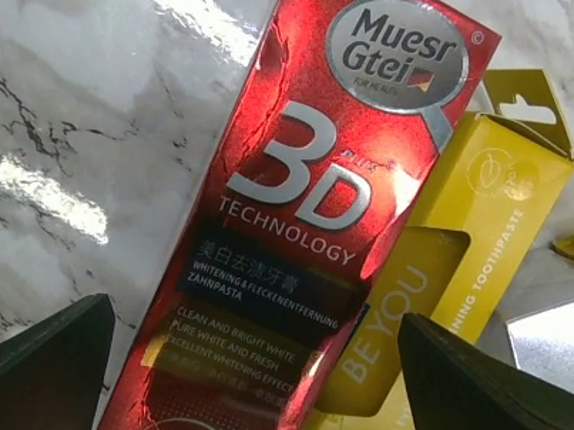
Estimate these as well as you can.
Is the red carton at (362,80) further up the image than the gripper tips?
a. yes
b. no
a. yes
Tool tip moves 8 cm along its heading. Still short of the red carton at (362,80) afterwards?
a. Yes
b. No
b. No
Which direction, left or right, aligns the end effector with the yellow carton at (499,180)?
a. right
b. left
a. right
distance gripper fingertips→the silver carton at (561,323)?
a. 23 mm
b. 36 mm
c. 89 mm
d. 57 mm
c. 89 mm
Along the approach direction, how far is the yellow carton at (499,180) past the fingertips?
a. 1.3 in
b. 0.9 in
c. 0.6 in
a. 1.3 in
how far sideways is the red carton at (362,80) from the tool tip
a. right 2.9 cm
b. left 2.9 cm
a. right 2.9 cm
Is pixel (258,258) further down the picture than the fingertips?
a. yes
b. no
b. no
